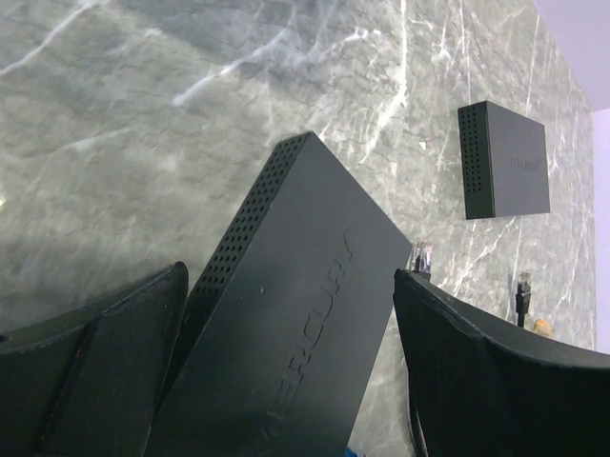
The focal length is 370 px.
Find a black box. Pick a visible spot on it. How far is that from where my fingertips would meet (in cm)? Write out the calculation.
Where the fingertips would meet: at (288, 275), depth ≈ 14.9 cm
Black box: at (505, 173), depth ≈ 33.1 cm
Ahead = object depth − fingertip depth = 33.1 − 14.9 = 18.2 cm
Right of the fingertips ≈ 18.6 cm
Down from the fingertips ≈ -6.9 cm
Total distance = √(ahead² + right² + down²) = √(18.2² + 18.6² + (-6.9)²) = 26.9 cm
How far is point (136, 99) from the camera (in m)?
0.145
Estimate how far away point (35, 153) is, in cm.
12.2
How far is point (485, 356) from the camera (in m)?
0.074
